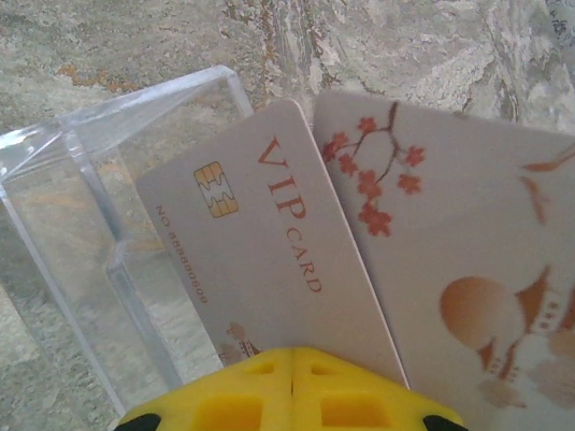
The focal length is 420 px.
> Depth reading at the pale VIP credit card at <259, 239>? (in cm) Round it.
9
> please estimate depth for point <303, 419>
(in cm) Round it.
6
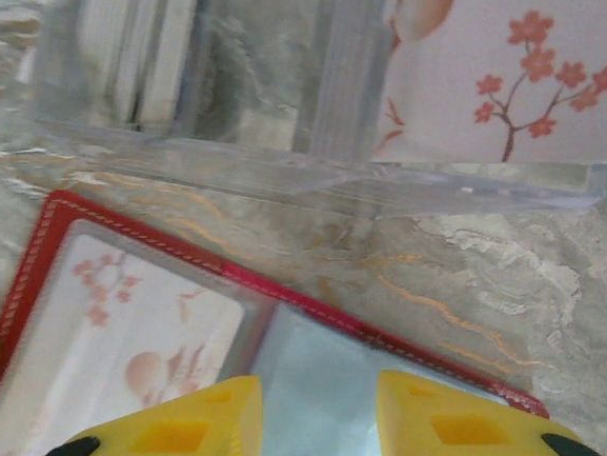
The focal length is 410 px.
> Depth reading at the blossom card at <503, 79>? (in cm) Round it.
6
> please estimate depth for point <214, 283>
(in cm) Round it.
12
